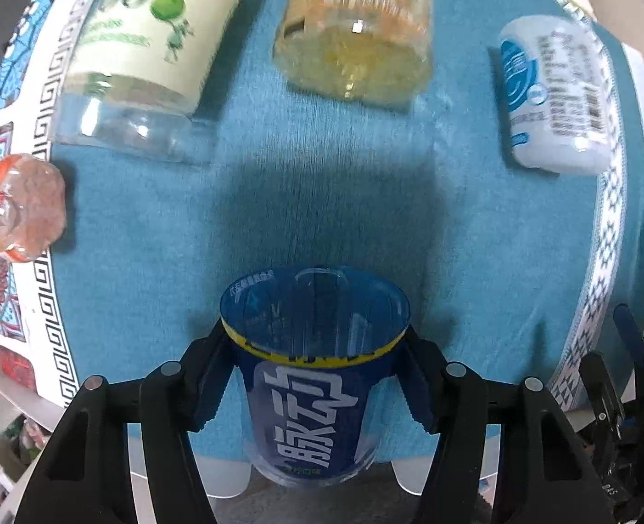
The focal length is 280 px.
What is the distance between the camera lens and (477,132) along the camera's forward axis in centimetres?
10.8

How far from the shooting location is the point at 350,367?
6.6cm

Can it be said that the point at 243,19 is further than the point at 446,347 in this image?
No

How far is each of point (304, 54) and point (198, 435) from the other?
0.632ft

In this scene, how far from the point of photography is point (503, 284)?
127 mm

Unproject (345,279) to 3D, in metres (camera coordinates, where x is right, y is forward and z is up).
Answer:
(0.007, 0.090, -0.006)

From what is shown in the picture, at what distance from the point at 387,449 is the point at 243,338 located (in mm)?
136

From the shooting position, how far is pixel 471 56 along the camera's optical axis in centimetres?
9.9

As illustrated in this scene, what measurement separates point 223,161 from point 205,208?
0.067ft

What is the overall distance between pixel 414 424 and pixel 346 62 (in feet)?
0.598

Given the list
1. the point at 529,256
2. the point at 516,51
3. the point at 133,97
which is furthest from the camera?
the point at 529,256

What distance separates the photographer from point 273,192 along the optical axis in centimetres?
10.7

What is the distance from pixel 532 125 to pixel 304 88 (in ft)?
0.347

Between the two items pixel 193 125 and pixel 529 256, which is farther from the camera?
pixel 529 256

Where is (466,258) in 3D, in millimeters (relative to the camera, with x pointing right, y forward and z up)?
(68, 121, 1)

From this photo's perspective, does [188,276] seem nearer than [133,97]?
No

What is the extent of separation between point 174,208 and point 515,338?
0.194m

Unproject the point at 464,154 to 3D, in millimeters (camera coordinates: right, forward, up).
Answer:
(66, 110, 48)

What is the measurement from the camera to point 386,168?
0.109m

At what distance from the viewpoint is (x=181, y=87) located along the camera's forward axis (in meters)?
0.071

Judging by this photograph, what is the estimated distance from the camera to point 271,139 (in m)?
0.102

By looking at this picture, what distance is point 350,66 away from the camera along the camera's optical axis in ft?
0.267

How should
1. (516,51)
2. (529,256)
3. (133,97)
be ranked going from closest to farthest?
1. (133,97)
2. (516,51)
3. (529,256)
